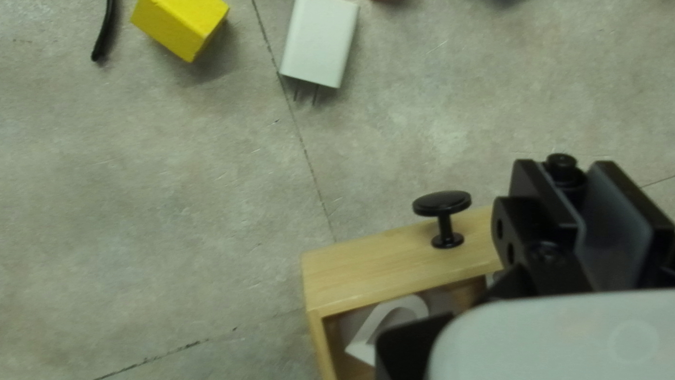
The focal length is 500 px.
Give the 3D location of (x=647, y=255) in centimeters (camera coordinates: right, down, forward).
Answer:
(7.7, 1.6, 12.0)

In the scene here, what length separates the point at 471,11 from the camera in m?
0.334

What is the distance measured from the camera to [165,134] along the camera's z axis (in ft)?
1.102

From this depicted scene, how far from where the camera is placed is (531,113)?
14.30 inches

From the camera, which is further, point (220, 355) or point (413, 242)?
point (220, 355)

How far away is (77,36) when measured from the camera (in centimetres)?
31.0

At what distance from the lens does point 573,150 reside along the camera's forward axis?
377 mm

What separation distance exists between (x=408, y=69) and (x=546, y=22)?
0.105 meters

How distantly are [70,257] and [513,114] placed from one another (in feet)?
1.085

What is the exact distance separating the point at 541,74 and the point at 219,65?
0.227m

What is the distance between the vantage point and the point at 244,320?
388mm

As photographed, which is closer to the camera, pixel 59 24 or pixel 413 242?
pixel 413 242

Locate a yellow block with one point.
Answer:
[181,12]

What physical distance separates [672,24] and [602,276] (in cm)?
31.3

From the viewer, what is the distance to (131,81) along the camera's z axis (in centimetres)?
32.3

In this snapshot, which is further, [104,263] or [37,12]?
[104,263]

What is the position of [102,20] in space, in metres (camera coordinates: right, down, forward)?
(-0.143, -0.103, 0.309)

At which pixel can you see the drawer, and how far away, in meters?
(391, 262), 0.254 meters

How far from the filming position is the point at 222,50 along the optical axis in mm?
322

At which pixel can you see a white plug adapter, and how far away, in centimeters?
(320, 39), 30.4 centimeters
